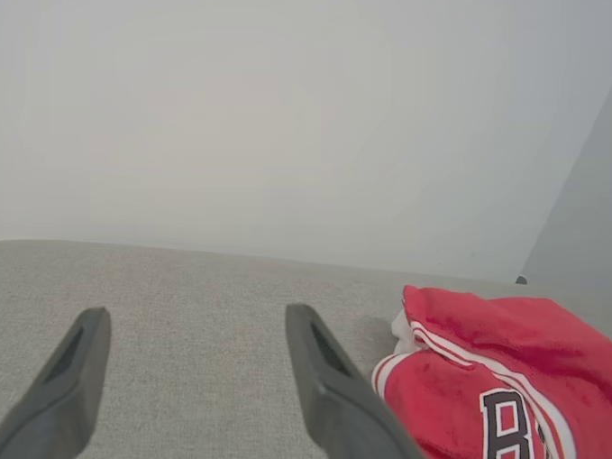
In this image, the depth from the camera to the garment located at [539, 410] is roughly 27.6 centimetres.
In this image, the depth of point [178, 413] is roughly 28.4 centimetres.
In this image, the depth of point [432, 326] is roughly 34.5 centimetres.
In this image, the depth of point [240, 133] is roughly 68.9 centimetres.
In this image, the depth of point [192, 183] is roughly 70.5 centimetres.
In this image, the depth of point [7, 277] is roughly 40.2 centimetres.
